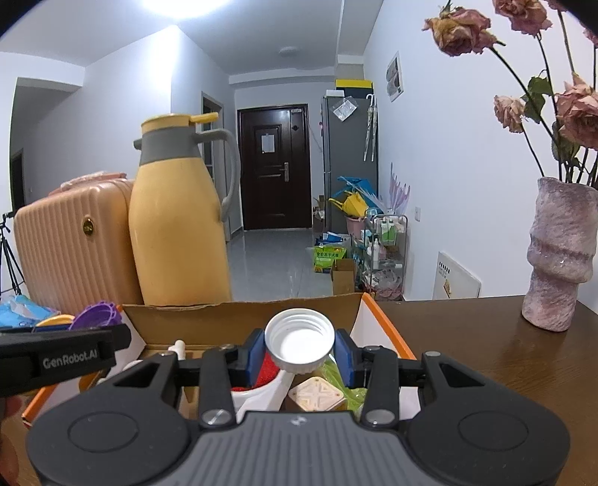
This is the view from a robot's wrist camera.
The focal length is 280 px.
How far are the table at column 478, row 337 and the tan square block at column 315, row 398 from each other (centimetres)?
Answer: 27.6 cm
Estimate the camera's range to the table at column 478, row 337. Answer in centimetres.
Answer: 34.1 cm
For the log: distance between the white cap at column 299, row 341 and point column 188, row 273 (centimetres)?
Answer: 25.3 cm
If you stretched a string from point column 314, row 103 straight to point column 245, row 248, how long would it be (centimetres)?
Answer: 256.1 cm
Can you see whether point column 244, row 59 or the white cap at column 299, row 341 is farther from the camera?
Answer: Point column 244, row 59
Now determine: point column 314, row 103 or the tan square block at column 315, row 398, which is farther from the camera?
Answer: Point column 314, row 103
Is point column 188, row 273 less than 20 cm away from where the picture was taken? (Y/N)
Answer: N
